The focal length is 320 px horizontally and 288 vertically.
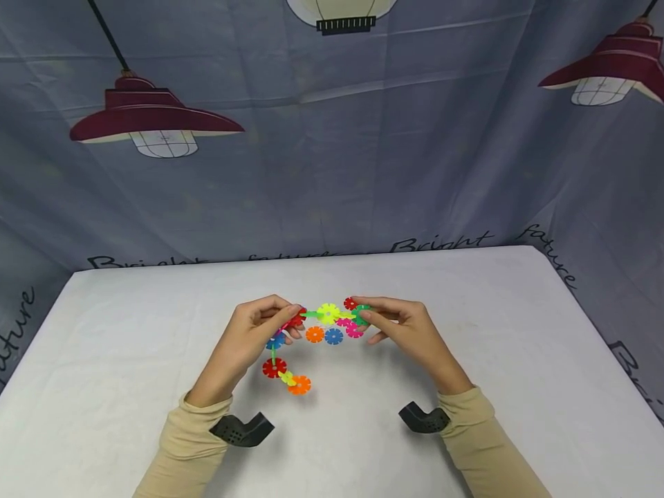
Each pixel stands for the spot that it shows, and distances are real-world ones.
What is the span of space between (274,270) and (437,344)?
384 mm

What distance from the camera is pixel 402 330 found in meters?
0.414

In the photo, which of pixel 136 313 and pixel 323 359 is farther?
pixel 136 313

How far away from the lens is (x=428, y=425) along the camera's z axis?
15.53 inches

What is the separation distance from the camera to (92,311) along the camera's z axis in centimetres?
61.9

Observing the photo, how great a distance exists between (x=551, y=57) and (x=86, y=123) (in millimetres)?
599

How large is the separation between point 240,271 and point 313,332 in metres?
0.221

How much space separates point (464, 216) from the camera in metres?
0.650

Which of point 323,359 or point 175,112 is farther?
point 323,359

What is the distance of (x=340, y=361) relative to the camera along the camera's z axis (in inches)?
21.64

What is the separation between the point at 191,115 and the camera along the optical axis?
39.8 cm

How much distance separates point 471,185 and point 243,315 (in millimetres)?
464

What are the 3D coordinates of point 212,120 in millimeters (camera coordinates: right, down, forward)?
(-147, -175, 403)

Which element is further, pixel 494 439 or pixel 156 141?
pixel 156 141

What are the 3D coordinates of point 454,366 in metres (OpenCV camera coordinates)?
(0.152, 0.162, 0.400)

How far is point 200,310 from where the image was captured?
2.018 feet

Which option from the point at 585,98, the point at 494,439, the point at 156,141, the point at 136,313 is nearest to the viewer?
the point at 494,439

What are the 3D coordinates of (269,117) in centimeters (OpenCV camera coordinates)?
(-7.8, -18.3, 41.0)

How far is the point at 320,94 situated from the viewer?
40.0cm

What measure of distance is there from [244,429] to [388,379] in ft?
0.812

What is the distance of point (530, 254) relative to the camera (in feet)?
2.304

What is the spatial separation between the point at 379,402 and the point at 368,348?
9.5cm

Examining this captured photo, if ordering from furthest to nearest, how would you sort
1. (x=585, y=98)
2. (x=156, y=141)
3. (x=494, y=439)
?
(x=585, y=98) > (x=156, y=141) > (x=494, y=439)
